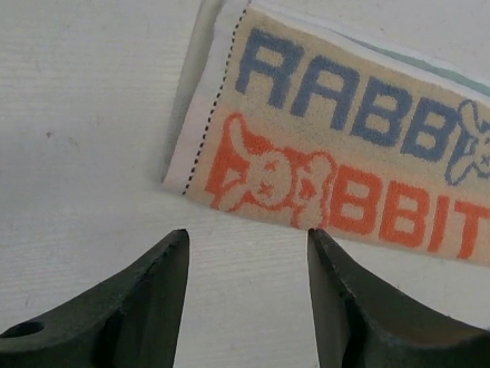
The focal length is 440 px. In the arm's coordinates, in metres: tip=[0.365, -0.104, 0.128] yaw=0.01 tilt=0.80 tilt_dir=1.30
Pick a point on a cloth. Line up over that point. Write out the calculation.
Cloth: pixel (316, 125)
Spot straight below the gripper: (202, 187)
Offset right in the picture ~ 0.071 m
Offset up in the picture ~ 0.038 m
Picture right, in the arm's axes = (cos(yaw), sin(yaw)) = (cos(0.01), sin(0.01)) = (1.000, 0.010)
Picture up, in the arm's axes = (-sin(yaw), cos(yaw)) = (-0.010, 1.000)
Move = offset right * picture right + offset up * picture up = 0.071 * (1.000, 0.010) + 0.038 * (-0.010, 1.000) = (0.071, 0.039) m
Target = tip + move = (0.365, -0.104) + (0.071, 0.039) = (0.436, -0.065) m
Length of the move = sqrt(0.071**2 + 0.039**2) = 0.081 m
Lined up before moving (within 0.02 m)? 0.081 >= 0.02, so no
